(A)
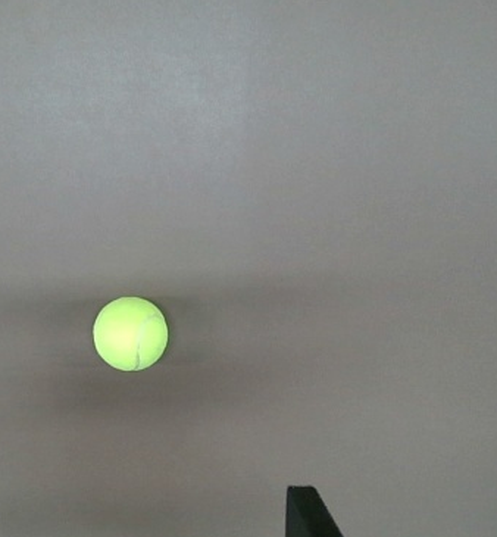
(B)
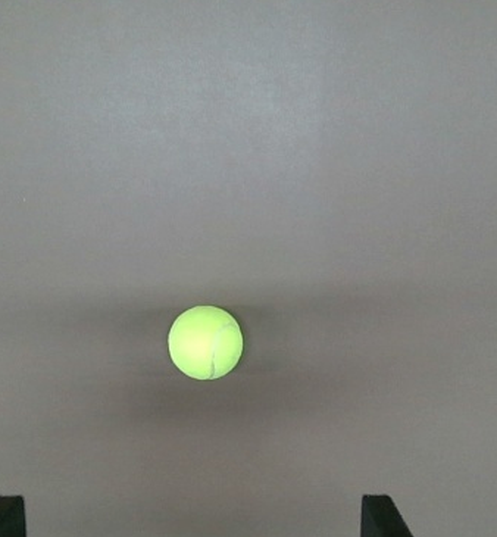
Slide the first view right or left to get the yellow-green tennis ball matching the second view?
Right.
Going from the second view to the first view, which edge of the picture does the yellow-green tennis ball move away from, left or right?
Right.
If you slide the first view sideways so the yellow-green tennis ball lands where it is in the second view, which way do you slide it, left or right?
Right.
